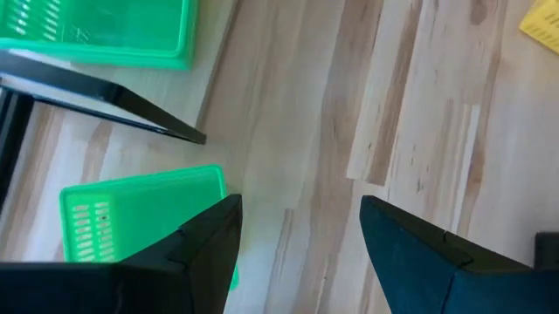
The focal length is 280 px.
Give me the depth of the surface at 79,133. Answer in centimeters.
The depth is 31.6 cm.
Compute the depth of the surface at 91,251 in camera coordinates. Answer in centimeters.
Approximately 27.5 cm.
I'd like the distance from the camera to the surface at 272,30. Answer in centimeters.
I'd estimate 32.3 cm.
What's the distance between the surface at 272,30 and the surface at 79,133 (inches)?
Just about 9.8 in.
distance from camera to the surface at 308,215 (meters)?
About 0.309 m.
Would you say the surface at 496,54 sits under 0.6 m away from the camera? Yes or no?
yes
